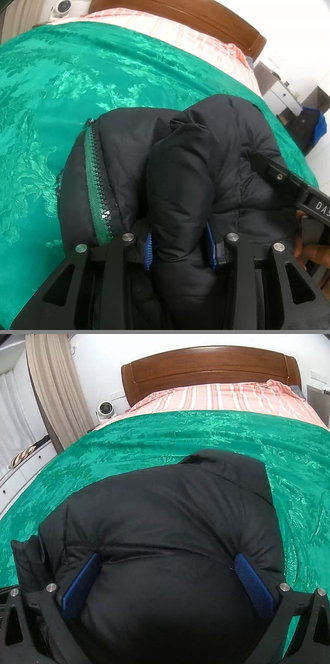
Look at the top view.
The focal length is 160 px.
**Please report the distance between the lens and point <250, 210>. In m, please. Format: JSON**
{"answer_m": 0.108}

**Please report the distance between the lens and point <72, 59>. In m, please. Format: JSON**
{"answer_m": 0.253}

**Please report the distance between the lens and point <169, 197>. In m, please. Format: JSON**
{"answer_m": 0.083}

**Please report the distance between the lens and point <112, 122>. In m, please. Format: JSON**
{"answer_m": 0.115}

